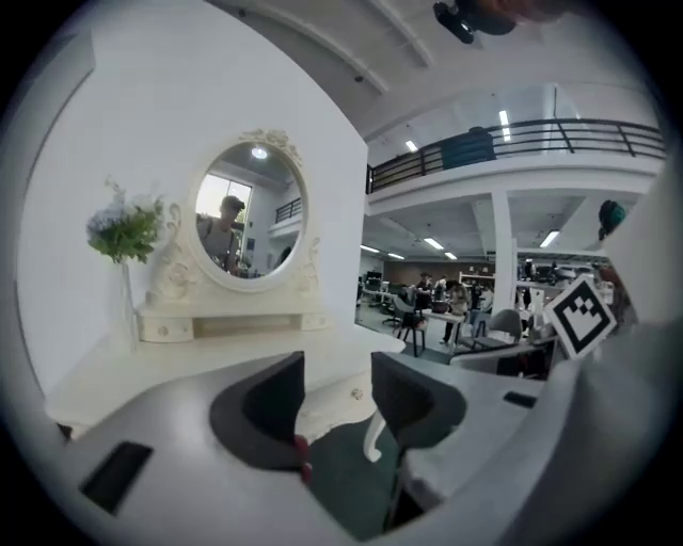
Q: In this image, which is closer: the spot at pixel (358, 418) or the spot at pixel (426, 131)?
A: the spot at pixel (358, 418)
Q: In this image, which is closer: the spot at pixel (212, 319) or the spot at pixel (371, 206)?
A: the spot at pixel (212, 319)
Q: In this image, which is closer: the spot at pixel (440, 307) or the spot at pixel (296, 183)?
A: the spot at pixel (296, 183)
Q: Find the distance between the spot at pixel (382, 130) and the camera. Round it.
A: 3.2 m
